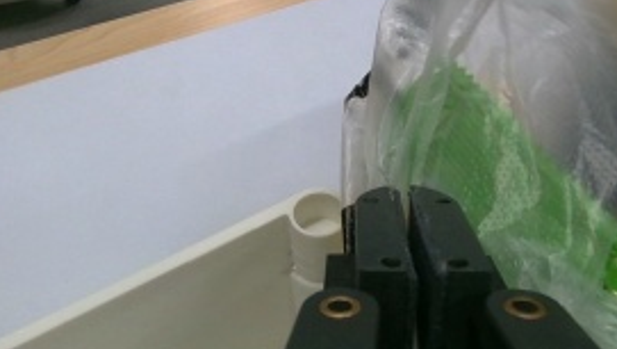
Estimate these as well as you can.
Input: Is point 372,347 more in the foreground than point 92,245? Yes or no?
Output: Yes
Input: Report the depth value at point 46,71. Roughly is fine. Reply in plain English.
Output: 15 in from the camera.
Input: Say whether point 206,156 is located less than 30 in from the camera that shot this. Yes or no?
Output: Yes
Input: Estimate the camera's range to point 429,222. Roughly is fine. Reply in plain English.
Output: Its depth is about 4 in.
